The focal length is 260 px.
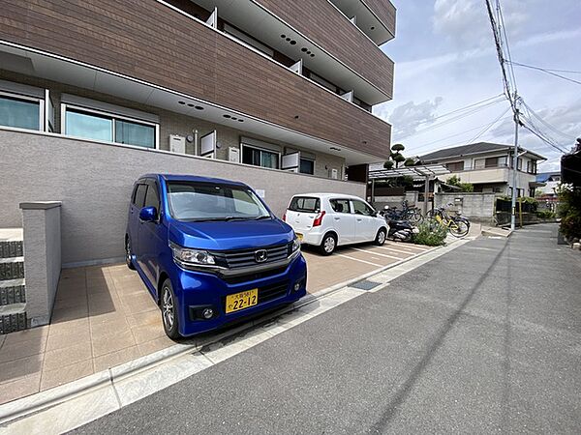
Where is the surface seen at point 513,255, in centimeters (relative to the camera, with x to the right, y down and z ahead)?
(657, 113, 759)

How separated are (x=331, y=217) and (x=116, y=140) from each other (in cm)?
556

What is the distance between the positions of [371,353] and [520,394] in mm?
1123

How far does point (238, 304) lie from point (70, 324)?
1901 millimetres

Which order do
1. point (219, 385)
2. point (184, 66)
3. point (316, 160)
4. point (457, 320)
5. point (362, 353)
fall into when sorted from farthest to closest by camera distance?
point (316, 160) → point (184, 66) → point (457, 320) → point (362, 353) → point (219, 385)

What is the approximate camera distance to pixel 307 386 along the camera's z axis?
6.75 feet

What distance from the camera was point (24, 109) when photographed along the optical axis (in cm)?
510

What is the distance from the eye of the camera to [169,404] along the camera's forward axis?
6.05ft

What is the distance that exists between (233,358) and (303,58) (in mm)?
11031

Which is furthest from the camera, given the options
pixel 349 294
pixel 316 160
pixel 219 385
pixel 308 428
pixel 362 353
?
pixel 316 160

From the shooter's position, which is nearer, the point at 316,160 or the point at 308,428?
the point at 308,428

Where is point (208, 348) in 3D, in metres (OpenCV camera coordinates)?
(-0.81, 1.29, 2.54)

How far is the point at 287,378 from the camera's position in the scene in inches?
84.4

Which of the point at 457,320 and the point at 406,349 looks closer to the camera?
the point at 406,349

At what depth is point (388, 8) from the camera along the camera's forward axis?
13297 mm

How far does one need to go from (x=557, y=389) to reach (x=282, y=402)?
7.26 feet

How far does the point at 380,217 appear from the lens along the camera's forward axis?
827 cm

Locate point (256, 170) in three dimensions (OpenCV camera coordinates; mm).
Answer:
(-973, -1329, 7289)

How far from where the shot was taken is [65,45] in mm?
4637

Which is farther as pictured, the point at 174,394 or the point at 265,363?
the point at 265,363

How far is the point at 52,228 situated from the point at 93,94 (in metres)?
4.25

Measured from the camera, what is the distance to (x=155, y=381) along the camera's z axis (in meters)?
2.08

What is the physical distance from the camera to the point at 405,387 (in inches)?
81.8
